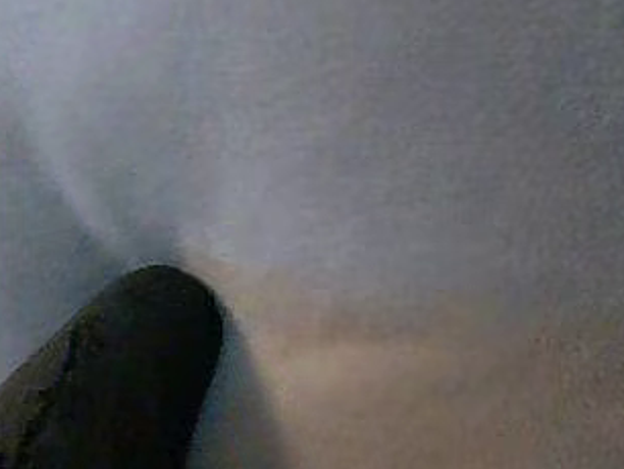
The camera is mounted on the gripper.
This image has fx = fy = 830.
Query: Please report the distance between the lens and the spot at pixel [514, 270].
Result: 8.8 cm
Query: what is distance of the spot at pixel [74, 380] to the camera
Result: 7.8 cm
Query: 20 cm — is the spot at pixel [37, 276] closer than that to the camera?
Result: Yes
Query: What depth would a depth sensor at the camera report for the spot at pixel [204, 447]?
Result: 9.4 cm
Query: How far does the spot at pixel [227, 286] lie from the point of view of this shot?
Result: 9.9 cm
